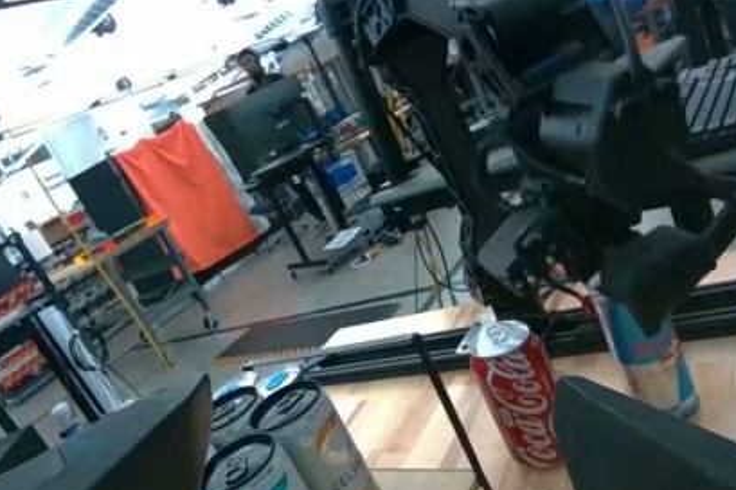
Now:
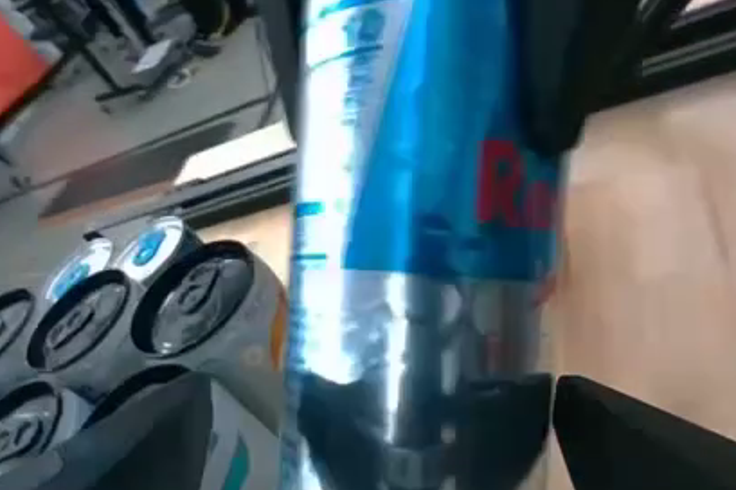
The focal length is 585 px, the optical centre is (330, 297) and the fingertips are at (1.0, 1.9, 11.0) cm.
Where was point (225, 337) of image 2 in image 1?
[293, 427]
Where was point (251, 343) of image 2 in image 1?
[306, 434]
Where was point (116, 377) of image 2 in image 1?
[234, 438]
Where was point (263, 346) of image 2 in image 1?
[313, 438]
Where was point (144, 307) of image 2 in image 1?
[260, 407]
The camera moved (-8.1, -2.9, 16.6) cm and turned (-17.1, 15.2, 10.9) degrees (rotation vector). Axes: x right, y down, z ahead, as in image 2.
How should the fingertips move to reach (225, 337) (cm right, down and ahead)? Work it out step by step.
In image 1: (293, 427)
Lens distortion: small
Without the rotation = (293, 427) rotated by (17.1, -15.2, -10.9) degrees = (143, 272)
Parallax in x = 143 - 225 = -82 px
Pixels from centre = 143 - 330 = -187 px
Depth = (focal length * move right - pixels from centre * move ahead) / parallax = (585 * (-8.1) - (-187) * 16.6) / (-82) = (-4738.5 - (-3104.2)) / (-82) = -1634.3 / (-82) = 19.9 cm
Right of the camera = (x - centre x) * depth / focal length = (225 - 330) * 19.9 / 585 = -3.6 cm
Down from the camera = (y - centre y) * depth / focal length = (337 - 297) * 19.9 / 585 = 1.4 cm
From the fingertips = (right, down, depth) - fingertips = (-3.6, 1.4, 19.9) - (1.0, 1.9, 11.0) = (-4.6, -0.5, 8.9) cm
Between the fingers? no
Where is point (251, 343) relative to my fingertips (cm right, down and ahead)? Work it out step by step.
In image 1: (306, 434)
Lens distortion: small
Without the rotation = (306, 434) rotated by (17.1, -15.2, -10.9) degrees = (158, 276)
Parallax in x = 158 - 251 = -93 px
Pixels from centre = 158 - 330 = -172 px
Depth = (focal length * move right - pixels from centre * move ahead) / parallax = (585 * (-8.1) - (-172) * 16.6) / (-93) = (-4738.5 - (-2855.2)) / (-93) = -1883.3 / (-93) = 20.3 cm
Right of the camera = (x - centre x) * depth / focal length = (251 - 330) * 20.3 / 585 = -2.7 cm
Down from the camera = (y - centre y) * depth / focal length = (343 - 297) * 20.3 / 585 = 1.6 cm
From the fingertips = (right, down, depth) - fingertips = (-2.7, 1.6, 20.3) - (1.0, 1.9, 11.0) = (-3.7, -0.3, 9.3) cm
Between the fingers? no
